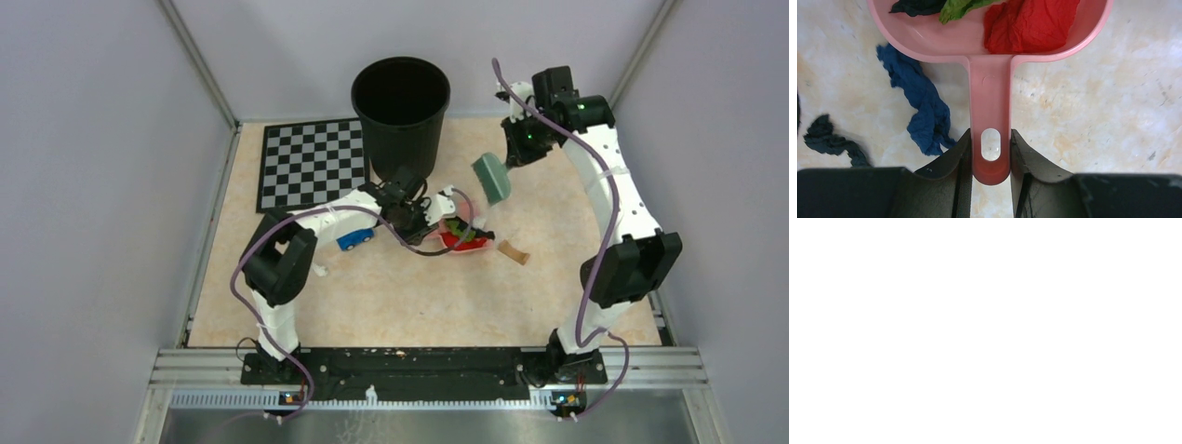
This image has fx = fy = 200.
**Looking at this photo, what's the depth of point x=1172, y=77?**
Roughly 18.9 cm.

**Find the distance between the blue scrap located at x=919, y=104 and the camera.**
Roughly 17.4 cm.

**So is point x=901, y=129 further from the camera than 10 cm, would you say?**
Yes.

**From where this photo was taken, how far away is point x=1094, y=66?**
It's roughly 18.6 cm from the lens.

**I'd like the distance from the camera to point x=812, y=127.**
Its depth is about 19.0 cm.

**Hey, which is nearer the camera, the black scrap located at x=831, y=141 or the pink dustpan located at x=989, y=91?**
The pink dustpan sits closer.

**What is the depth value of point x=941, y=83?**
It's roughly 19.0 cm from the lens.

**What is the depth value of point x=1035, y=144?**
Depth: 20.5 cm.

